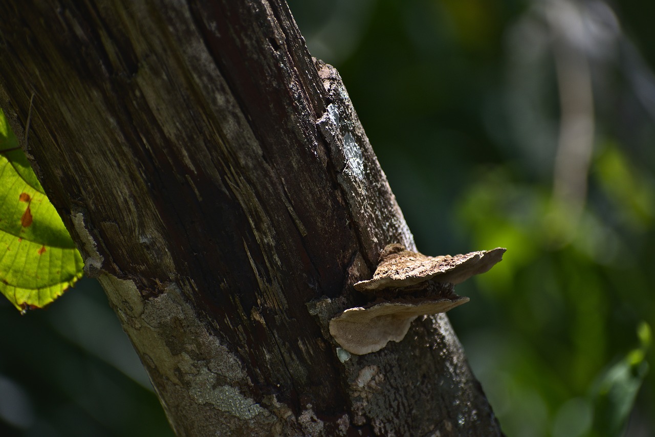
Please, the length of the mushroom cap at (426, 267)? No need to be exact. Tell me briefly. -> A ruler laid along the mushroom cap at (426, 267) would read about 6 cm.
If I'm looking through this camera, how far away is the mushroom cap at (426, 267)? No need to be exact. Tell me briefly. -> The distance between the lens and the mushroom cap at (426, 267) is 28 cm.
